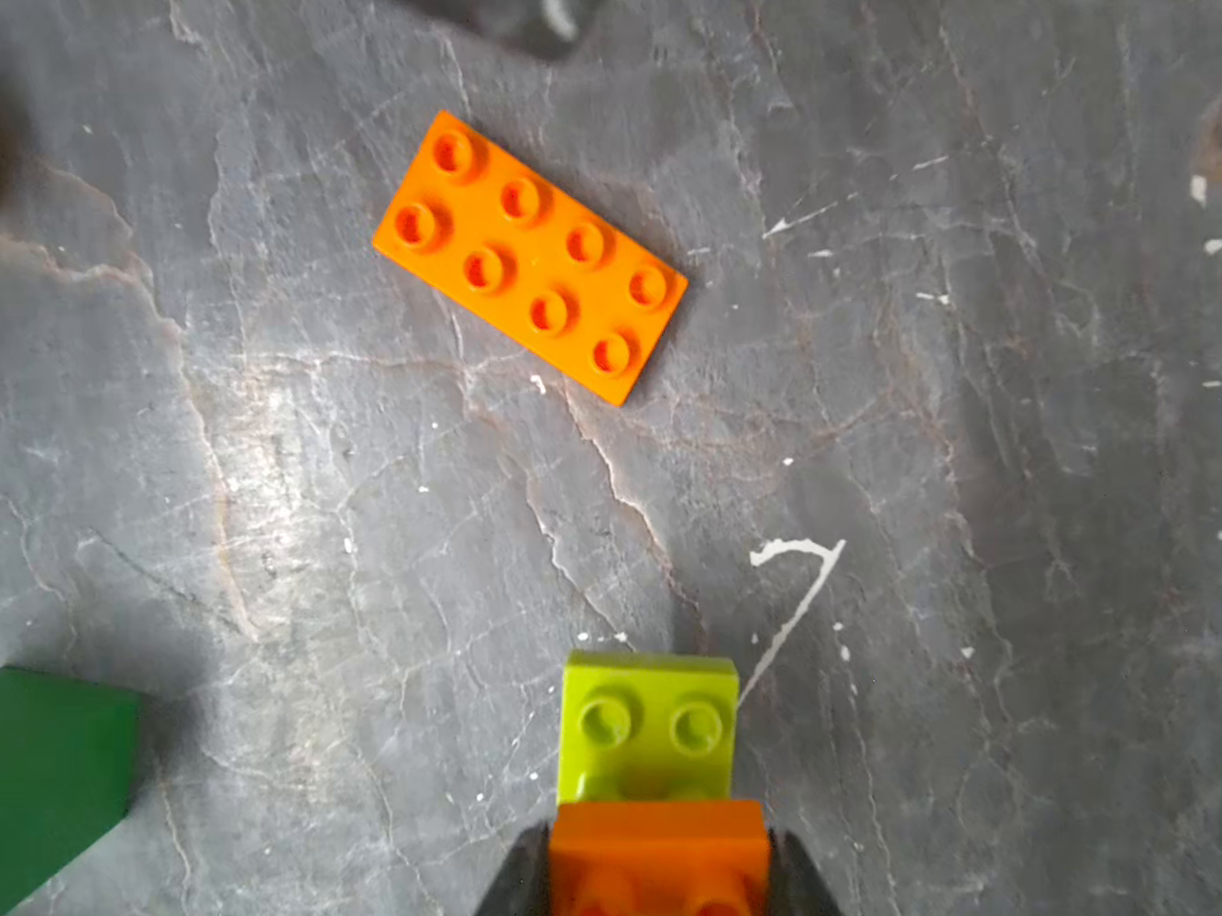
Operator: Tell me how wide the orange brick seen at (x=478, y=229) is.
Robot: Approximately 3.2 cm.
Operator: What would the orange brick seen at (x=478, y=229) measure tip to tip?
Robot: Approximately 6.3 cm.
